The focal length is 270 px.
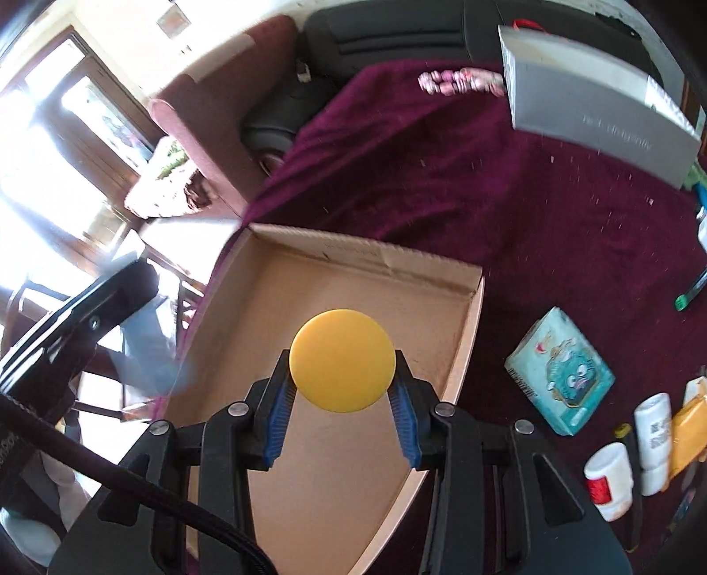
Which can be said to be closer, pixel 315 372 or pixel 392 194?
pixel 315 372

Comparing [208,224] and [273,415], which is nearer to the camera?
[273,415]

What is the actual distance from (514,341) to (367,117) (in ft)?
1.03

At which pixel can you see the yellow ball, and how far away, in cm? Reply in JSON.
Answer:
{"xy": [341, 361], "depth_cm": 9.3}

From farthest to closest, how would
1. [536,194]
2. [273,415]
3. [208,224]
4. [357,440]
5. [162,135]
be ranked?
1. [162,135]
2. [208,224]
3. [536,194]
4. [357,440]
5. [273,415]

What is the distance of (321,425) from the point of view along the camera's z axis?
6.92 inches

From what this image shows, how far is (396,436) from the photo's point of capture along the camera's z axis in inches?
6.20

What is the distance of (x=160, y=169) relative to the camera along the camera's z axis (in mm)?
1532

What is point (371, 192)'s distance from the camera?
25.1 cm

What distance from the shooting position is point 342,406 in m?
0.09

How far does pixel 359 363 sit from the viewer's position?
0.304 feet

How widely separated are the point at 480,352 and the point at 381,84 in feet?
1.39

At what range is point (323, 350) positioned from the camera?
0.311 feet

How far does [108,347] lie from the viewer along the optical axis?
2.319 ft

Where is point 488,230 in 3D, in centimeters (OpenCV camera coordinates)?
(12.1, -4.9, 19.5)

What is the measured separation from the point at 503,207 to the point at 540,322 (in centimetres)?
10.7

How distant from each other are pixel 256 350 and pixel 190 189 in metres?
1.35

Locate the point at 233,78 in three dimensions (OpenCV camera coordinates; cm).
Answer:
(-46.8, -93.2, 85.8)
